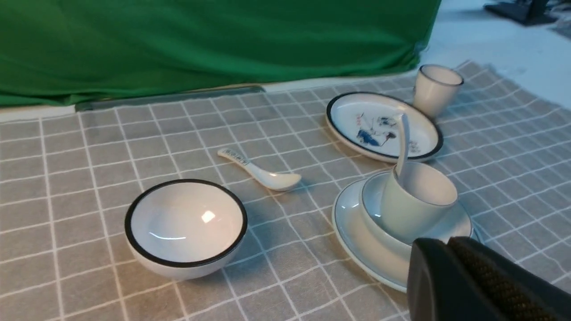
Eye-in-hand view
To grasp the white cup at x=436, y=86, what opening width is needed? Just about 7 cm.
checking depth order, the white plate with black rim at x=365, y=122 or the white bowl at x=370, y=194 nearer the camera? The white bowl is closer to the camera.
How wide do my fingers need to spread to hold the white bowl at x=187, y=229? 11 cm, roughly.
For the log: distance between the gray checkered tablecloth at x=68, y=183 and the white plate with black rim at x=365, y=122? About 44 cm.
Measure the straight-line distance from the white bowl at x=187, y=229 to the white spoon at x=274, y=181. Roughly 14 cm in a straight line.
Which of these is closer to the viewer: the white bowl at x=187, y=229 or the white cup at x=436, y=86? It looks like the white bowl is nearer.
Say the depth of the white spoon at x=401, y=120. Roughly 41 cm from the viewpoint.
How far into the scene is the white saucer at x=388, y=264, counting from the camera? It's 43 cm away.
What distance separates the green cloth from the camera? The depth is 54 cm.
